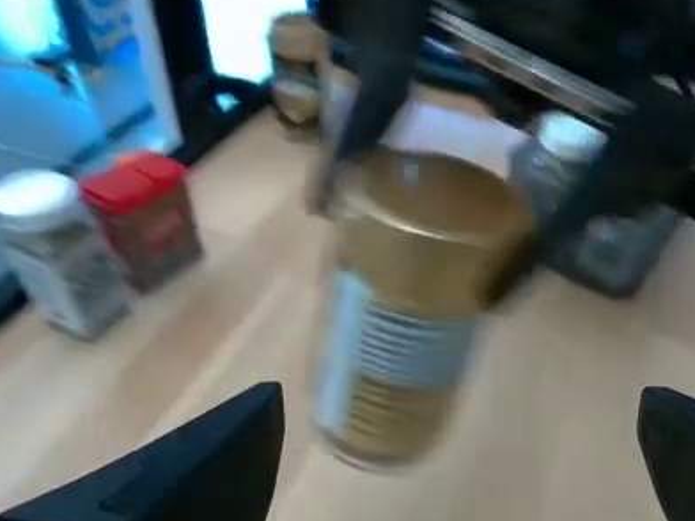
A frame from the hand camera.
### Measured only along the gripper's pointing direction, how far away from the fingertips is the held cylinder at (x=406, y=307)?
60 mm

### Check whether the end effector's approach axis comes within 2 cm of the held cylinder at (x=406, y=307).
yes

